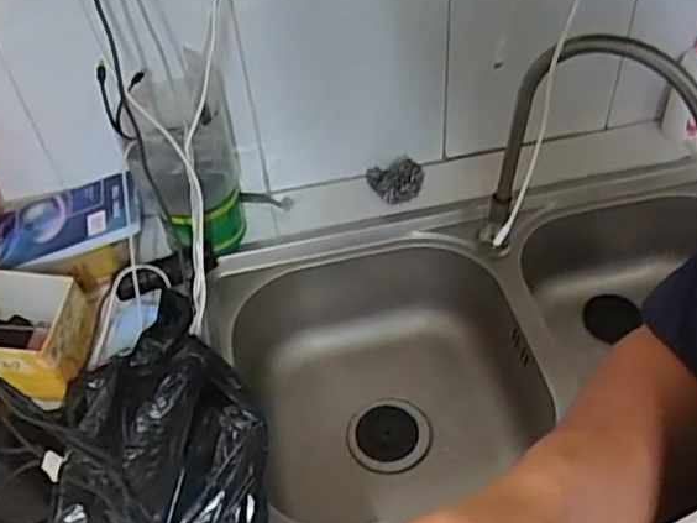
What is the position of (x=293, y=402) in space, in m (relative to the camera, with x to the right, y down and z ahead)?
(-0.071, 0.184, 0.940)

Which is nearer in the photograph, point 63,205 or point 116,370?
point 116,370

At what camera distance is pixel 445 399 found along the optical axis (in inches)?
36.97

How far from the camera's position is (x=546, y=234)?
0.93m

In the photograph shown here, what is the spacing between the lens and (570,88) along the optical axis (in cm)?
88.7

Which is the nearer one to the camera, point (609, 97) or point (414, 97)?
point (609, 97)

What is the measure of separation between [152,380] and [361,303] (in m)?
0.30

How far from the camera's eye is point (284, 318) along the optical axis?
0.94 m

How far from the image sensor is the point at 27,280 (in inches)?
30.33

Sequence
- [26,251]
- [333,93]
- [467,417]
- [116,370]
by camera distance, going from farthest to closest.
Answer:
[333,93], [467,417], [26,251], [116,370]

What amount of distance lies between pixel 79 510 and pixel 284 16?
652 mm

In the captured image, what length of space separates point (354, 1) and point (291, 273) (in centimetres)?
35.7

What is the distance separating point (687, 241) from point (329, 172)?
0.69 meters

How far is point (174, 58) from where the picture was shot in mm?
766

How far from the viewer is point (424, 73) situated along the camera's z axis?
1165 millimetres

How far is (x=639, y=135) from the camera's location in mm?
997

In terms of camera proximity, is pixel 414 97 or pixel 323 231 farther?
pixel 414 97

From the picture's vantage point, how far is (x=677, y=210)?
3.035ft

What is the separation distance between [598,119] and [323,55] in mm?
409

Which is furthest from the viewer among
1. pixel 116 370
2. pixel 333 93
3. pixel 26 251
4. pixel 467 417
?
pixel 333 93

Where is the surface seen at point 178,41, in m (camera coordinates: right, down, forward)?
(-0.176, -0.229, 0.763)

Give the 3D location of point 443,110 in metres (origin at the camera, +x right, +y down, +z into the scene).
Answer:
(0.170, -0.269, 1.280)

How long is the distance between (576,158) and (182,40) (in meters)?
0.56
